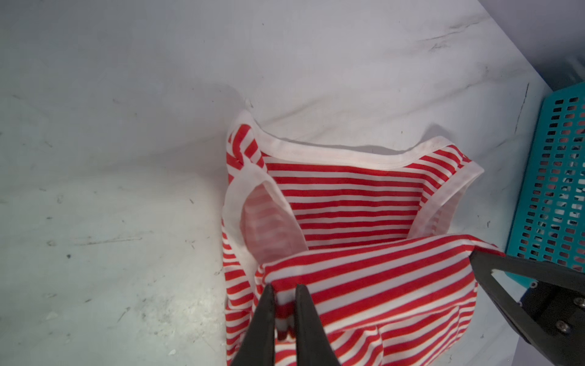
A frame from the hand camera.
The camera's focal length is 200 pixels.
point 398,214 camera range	20.2 cm.
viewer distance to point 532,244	31.0 cm.
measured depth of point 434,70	20.7 cm.
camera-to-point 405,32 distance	18.5 cm.
